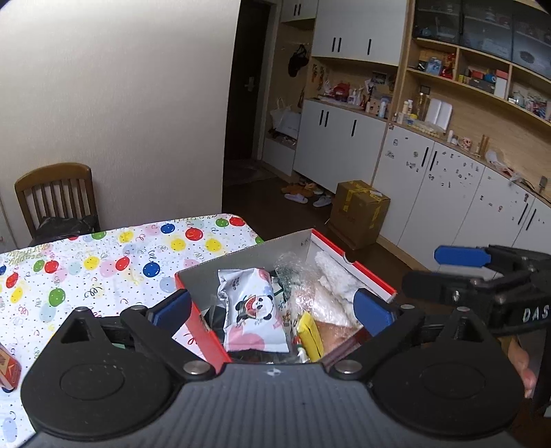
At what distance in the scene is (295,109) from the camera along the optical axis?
2.731 metres

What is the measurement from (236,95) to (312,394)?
3141 millimetres

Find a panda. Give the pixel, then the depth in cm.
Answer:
[253,307], 32.0 cm

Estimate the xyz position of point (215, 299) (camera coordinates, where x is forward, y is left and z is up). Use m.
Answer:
(0.430, 0.100, -0.121)

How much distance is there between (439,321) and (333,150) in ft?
7.576

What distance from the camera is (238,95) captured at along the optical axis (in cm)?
272.2

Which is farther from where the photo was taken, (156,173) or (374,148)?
(374,148)

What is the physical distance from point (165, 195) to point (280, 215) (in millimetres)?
1130

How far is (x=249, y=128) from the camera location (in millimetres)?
3040

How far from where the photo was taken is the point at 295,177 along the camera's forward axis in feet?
9.142

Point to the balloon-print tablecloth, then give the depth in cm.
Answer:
(103, 262), 47.6 cm

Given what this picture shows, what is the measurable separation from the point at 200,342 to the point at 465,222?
1.731m

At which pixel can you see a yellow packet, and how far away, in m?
[312, 336], 0.338 m

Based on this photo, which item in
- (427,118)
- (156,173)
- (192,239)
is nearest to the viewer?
(192,239)

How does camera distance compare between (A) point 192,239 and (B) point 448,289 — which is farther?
(A) point 192,239

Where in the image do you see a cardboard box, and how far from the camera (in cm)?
[372,276], 40.3 cm

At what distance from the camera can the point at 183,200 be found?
1.375m

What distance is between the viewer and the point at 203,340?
319mm

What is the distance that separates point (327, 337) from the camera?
36.0 cm

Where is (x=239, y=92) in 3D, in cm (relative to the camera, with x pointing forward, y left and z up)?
(271.4, 39.0, 161.5)

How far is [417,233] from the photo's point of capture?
1701mm

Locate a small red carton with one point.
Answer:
[9,369]
